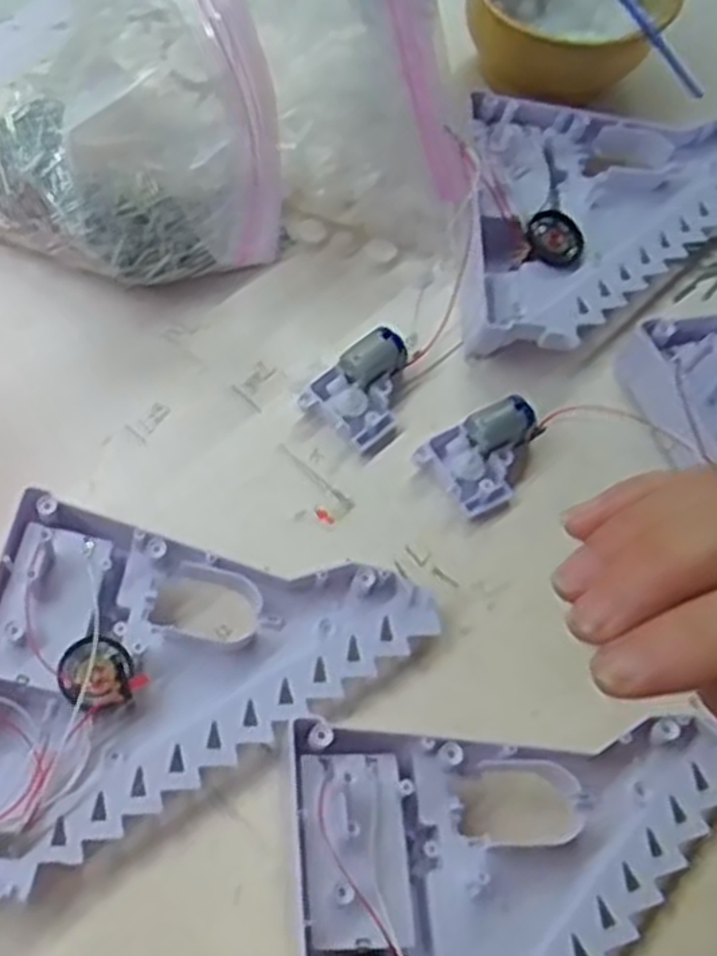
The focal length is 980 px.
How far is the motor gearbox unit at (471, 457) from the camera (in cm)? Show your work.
Edge pixels: (443, 487), (543, 426)
Physical size ≈ 4.7 cm
Apparent size = √((543 − 443)² + (487 − 426)²) = 117 px
Depth = focal length × physical size / apparent size = 980 × 4.7 / 117 = 39.4 cm
